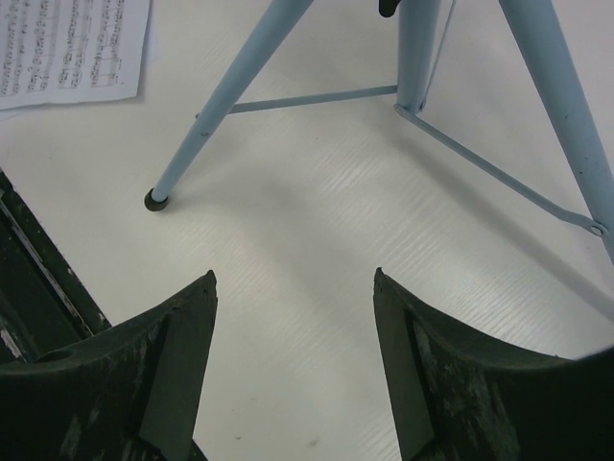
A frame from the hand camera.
Q: Nearer to camera: the point at (3, 117), or the point at (223, 250)?
A: point at (223, 250)
Q: From this vantage point, how far off is the point at (504, 355) (inches)? Number only.
A: 3
Q: In this image, is the point at (449, 30) over 5.5 in away from the camera? Answer yes or no.
A: Yes.
Q: The point at (415, 157) is how far from the camera (inches)? Number only.
A: 13
Q: Give me the depth of the point at (83, 186). (in inches) Number only.
A: 15
Q: Distance of the point at (571, 154) from the lens (inches)? Number only.
A: 6
Q: Estimate, in the real 3D scene, the distance from the point at (415, 157) to the point at (3, 117). (in inches) Number only.
A: 18
